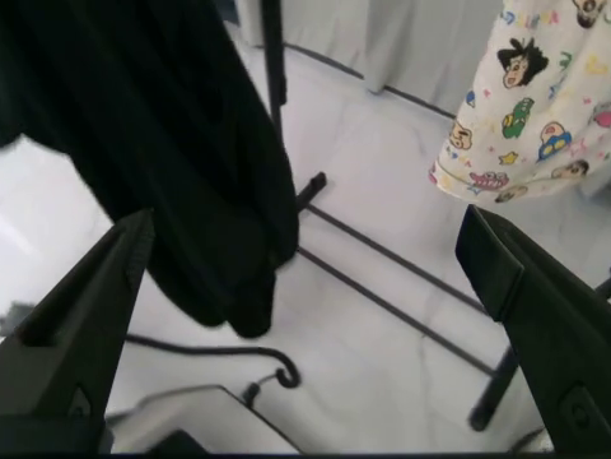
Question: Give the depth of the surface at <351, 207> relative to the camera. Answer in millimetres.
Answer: Roughly 1337 millimetres from the viewpoint.

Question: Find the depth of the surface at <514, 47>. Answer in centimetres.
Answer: Its depth is about 42.0 centimetres.

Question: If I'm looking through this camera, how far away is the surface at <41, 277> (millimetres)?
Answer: Looks like 1184 millimetres.

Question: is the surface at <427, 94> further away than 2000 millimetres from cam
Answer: No

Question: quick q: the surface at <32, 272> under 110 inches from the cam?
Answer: Yes

